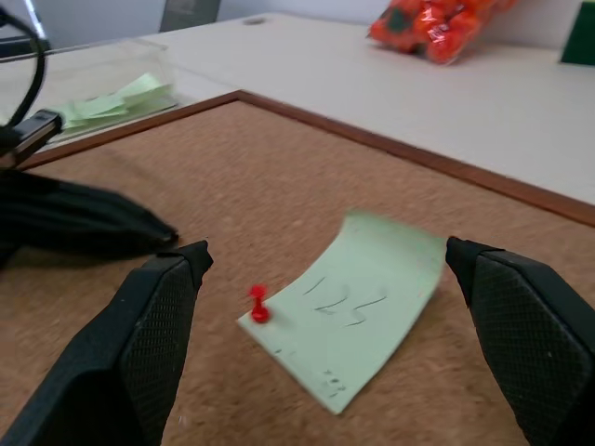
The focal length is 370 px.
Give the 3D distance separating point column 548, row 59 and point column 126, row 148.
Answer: Just about 0.503 m.
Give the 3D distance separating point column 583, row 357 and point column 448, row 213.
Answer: Just about 0.141 m.
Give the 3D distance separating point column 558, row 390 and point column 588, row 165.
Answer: Just about 0.246 m.
